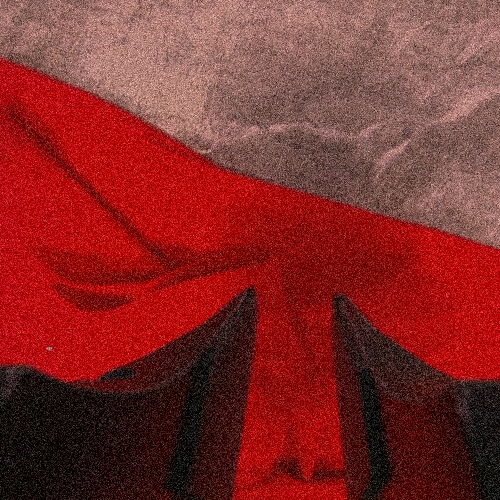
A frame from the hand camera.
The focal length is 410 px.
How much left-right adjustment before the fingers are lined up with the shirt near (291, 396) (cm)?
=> left 0.4 cm
